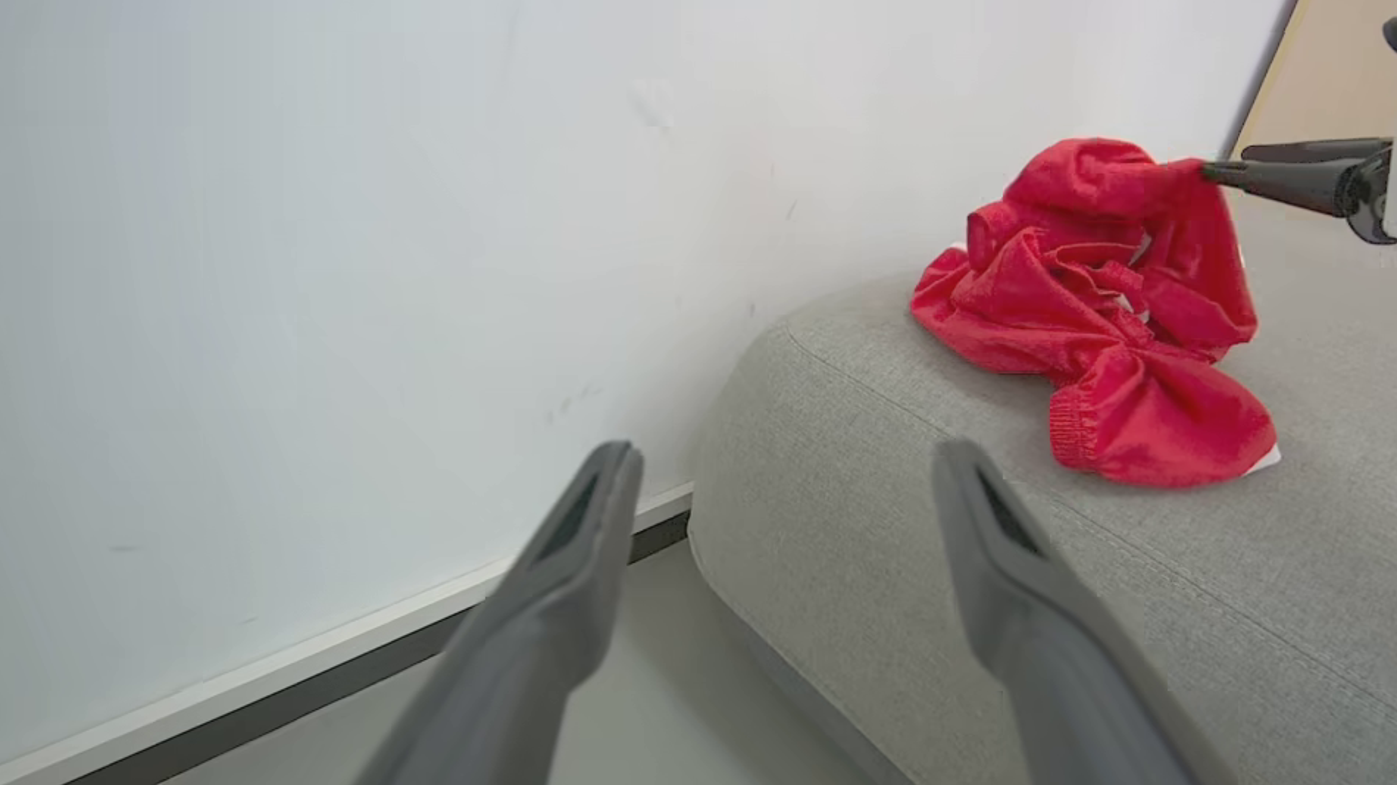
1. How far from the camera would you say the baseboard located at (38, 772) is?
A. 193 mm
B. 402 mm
B. 402 mm
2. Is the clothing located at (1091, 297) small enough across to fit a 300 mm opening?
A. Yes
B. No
A. Yes
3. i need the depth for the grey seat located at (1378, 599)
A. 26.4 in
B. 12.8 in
B. 12.8 in
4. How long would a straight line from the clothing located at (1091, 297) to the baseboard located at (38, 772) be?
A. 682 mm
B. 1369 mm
A. 682 mm
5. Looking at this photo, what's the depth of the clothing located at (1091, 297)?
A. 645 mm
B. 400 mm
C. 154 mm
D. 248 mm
B. 400 mm
